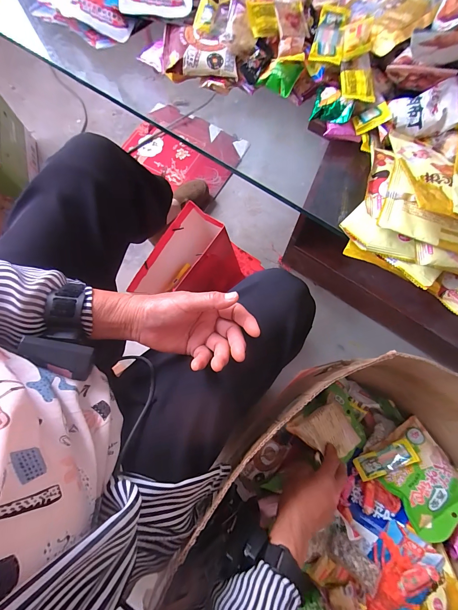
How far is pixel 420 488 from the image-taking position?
1.494ft

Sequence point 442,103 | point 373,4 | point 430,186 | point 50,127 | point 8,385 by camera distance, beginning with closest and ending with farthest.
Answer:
point 8,385 → point 430,186 → point 442,103 → point 373,4 → point 50,127

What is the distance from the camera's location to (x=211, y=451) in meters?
0.347

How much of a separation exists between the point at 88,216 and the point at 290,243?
0.478 metres

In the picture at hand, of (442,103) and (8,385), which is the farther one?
(442,103)

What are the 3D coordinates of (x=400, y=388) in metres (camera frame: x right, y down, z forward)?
(0.286, 0.141, 0.472)

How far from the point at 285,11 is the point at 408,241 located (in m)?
0.332

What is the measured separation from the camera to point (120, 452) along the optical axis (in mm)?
296

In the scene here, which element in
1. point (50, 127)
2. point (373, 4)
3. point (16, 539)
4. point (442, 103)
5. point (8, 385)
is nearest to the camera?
point (16, 539)

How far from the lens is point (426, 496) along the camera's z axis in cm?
45.1

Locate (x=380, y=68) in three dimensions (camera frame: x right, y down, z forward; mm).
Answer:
(193, -301, 359)

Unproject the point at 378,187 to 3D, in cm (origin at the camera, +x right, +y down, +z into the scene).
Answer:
(15.9, -12.5, 30.0)

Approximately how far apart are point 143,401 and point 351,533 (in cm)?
40.1

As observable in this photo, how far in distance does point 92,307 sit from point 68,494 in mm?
170

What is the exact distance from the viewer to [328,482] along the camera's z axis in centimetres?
40.1

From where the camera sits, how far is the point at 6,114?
841 millimetres

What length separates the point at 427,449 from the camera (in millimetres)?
476

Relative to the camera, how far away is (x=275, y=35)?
0.361m

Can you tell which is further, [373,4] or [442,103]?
[373,4]

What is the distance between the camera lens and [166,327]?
31.5cm

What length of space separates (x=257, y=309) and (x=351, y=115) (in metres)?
0.263

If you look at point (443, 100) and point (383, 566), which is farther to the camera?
point (383, 566)

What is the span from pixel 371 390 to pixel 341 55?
526 millimetres
